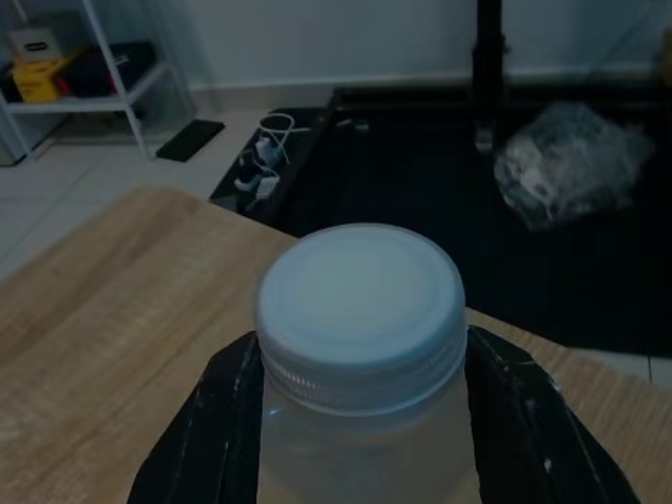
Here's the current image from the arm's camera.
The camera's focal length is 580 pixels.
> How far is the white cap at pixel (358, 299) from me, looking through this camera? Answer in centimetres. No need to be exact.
9
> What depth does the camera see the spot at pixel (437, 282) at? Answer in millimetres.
95
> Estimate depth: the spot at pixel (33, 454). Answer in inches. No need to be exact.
10
